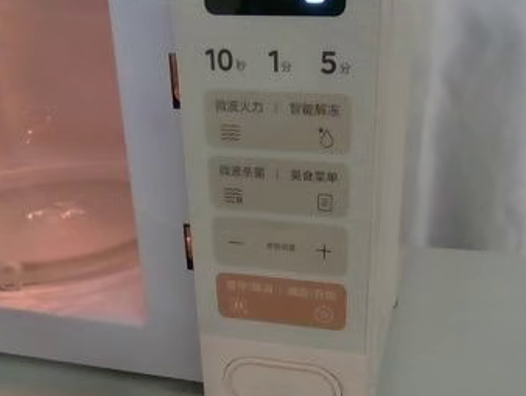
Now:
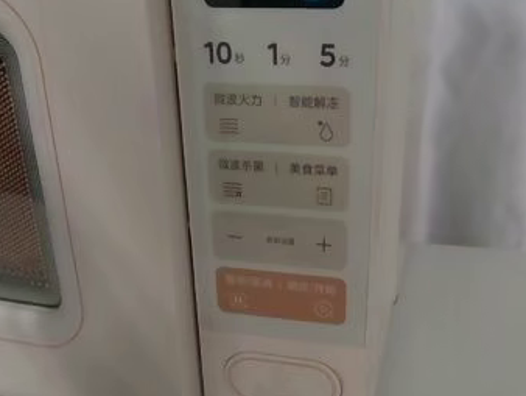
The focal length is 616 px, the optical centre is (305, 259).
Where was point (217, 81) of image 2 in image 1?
[218, 88]
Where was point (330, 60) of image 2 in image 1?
[331, 67]
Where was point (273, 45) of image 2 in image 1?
[274, 53]
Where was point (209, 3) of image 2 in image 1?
[210, 11]
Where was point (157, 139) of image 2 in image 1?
[159, 145]
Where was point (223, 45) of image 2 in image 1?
[224, 53]
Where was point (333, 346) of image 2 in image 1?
[333, 351]
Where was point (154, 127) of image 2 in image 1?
[156, 132]
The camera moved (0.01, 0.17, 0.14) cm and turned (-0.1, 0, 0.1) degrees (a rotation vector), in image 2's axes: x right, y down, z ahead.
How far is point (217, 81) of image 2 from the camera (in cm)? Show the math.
Same point in image 1: (218, 88)
Lens distortion: small
Without the rotation = (218, 88) rotated by (0.1, 0, -0.1) degrees = (218, 87)
Disparity in y = 87 − 81 = 6 px, too small to triangulate
Depth ≈ 23.6 cm
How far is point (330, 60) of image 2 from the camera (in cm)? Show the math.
Same point in image 1: (331, 67)
Lens distortion: small
Without the rotation = (331, 67) rotated by (0.1, 0, -0.1) degrees = (331, 66)
Disparity in y = 66 − 60 = 6 px, too small to triangulate
Depth ≈ 22.3 cm
